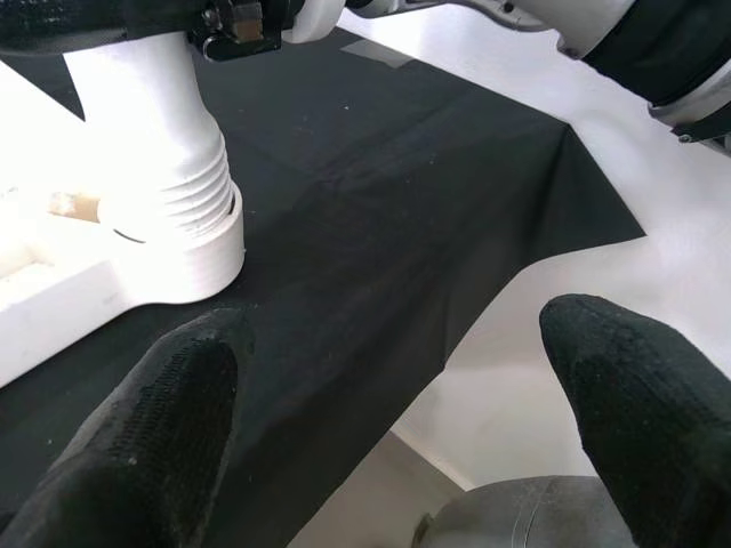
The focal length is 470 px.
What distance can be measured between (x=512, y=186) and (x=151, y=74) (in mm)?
296

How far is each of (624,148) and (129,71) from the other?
1.272 feet

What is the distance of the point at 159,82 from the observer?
0.570 ft

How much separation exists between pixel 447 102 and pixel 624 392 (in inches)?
16.38

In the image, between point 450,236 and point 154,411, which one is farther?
point 450,236

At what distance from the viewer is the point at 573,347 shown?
0.087 meters

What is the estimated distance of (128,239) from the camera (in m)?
0.215

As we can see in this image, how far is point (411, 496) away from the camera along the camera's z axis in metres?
0.837

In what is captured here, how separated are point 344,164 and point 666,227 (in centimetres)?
28.9

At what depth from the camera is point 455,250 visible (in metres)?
0.334

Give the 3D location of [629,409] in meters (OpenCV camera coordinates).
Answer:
(0.040, 0.021, 0.072)

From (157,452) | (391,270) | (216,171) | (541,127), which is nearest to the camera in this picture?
(157,452)

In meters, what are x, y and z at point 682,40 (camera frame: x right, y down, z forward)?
(0.129, -0.095, 0.191)

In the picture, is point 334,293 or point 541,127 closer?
point 334,293

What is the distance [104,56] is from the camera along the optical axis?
0.160 metres

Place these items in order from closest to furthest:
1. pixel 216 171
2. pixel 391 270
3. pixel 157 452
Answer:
1. pixel 157 452
2. pixel 216 171
3. pixel 391 270

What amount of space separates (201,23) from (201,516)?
0.163m

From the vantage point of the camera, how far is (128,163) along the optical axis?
19.1 cm

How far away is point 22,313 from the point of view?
192 mm

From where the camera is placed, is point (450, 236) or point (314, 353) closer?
point (314, 353)

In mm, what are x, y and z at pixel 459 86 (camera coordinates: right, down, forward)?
(91, -186, 467)

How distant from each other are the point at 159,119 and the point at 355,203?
0.168 m

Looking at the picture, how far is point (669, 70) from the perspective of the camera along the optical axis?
20.0cm
